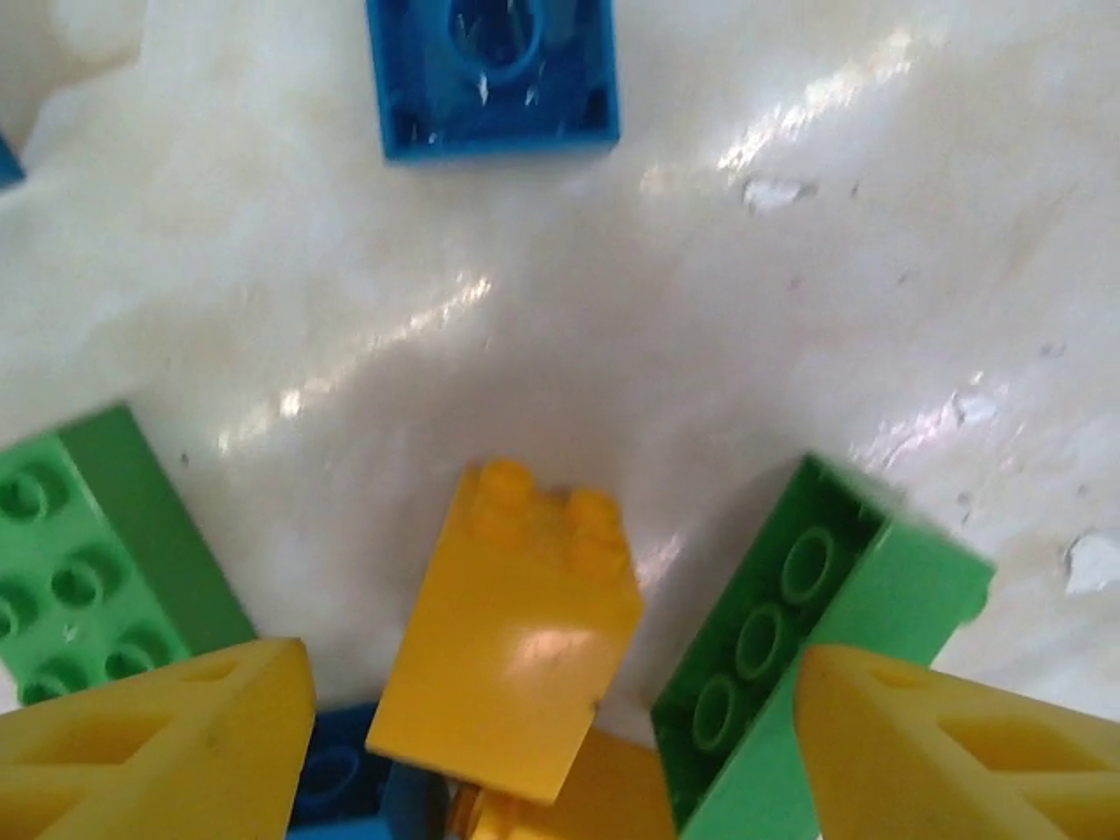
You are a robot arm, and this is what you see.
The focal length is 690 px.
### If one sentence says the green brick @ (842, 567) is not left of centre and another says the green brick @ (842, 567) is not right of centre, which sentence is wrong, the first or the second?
the second

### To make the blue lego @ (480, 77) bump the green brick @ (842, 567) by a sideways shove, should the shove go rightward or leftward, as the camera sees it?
rightward

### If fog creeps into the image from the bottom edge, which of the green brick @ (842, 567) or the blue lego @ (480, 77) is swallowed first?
the green brick

